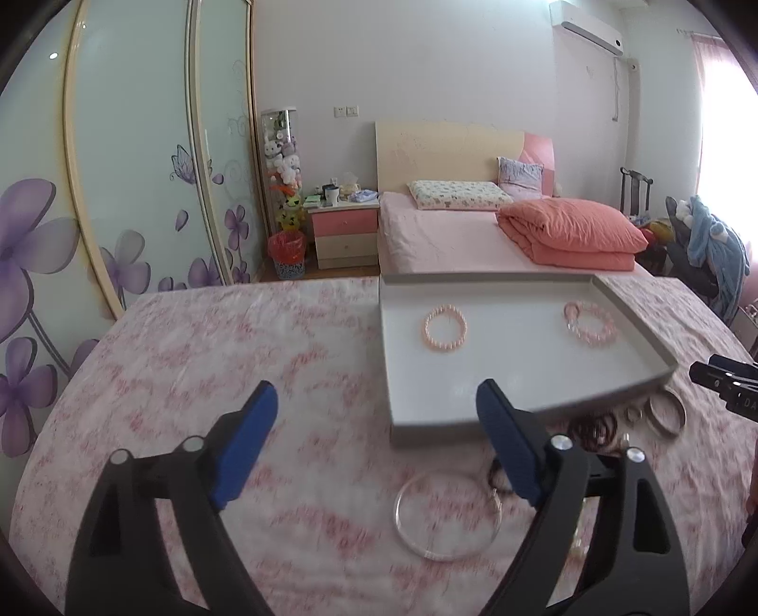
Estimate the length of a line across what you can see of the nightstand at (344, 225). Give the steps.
Real size ≈ 45.7 cm
Endpoints: (343, 201), (348, 267)
Apparent size = √((348 - 343)² + (267 - 201)²) = 66 px
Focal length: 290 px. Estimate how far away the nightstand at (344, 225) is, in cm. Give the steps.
Distance from the camera = focal length × real size / apparent size = 290 × 45.7 / 66 = 200.8 cm
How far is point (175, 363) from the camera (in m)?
0.268
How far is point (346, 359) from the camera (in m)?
0.279
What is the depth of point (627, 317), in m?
0.278
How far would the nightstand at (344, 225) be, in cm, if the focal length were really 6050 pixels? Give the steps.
Distance from the camera = focal length × real size / apparent size = 6050 × 45.7 / 66 = 4189.2 cm
